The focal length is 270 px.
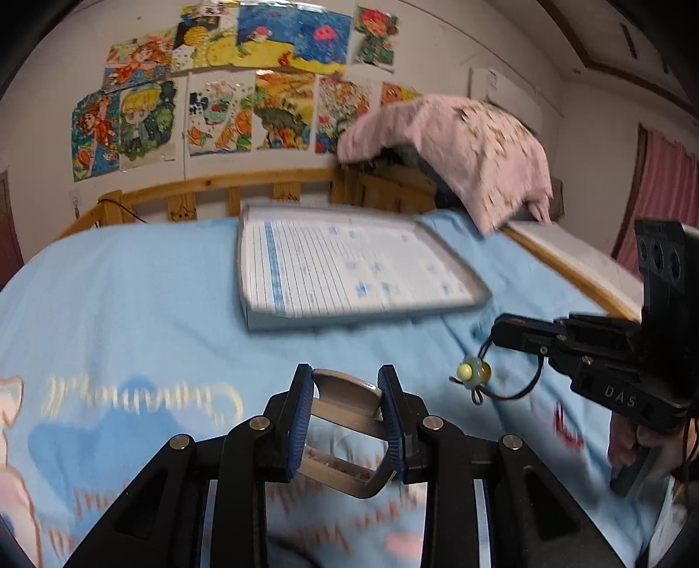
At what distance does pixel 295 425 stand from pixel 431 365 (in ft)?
0.73

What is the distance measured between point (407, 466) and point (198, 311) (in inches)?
10.14

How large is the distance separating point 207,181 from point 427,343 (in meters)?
1.01

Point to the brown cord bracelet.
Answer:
(513,380)

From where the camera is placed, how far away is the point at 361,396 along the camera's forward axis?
12.2 cm

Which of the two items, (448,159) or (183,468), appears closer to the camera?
(183,468)

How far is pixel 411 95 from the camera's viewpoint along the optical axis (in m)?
1.03

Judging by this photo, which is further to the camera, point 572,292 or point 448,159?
point 448,159

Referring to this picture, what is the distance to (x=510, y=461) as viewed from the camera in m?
0.06

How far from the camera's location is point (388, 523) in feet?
0.46

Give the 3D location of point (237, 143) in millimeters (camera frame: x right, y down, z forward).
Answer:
(-434, -653, 879)

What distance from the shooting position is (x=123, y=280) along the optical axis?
22.0 cm

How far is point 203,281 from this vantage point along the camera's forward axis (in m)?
0.28

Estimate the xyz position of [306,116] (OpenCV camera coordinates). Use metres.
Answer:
(-0.164, -0.803, 0.930)

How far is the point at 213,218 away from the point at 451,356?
1.06 meters

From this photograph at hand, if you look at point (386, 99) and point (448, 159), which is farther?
point (386, 99)

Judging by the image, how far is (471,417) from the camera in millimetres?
223

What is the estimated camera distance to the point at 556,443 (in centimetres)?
18.8
